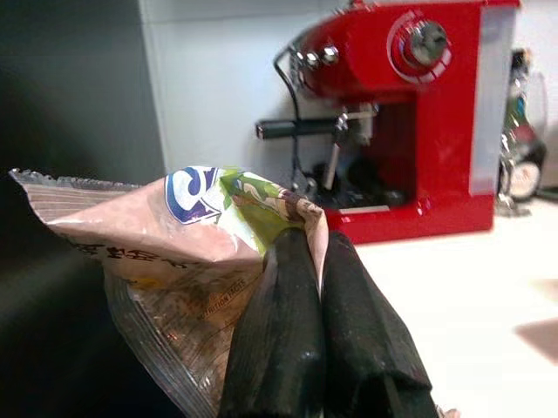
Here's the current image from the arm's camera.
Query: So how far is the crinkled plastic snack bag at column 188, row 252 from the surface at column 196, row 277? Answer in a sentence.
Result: The crinkled plastic snack bag at column 188, row 252 and the surface at column 196, row 277 are 1.4 cm apart.
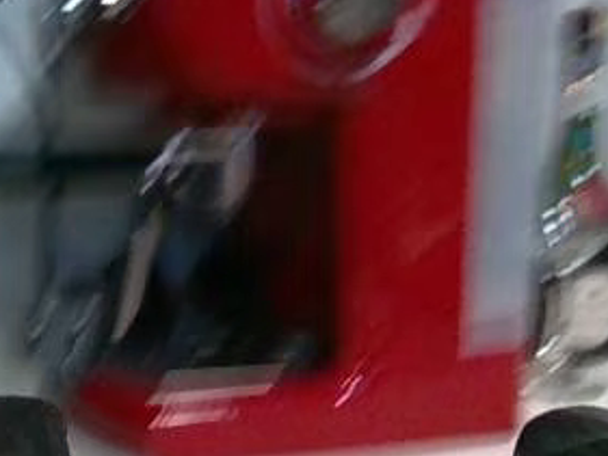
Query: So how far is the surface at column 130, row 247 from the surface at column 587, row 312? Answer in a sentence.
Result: The surface at column 130, row 247 and the surface at column 587, row 312 are 30.3 cm apart.
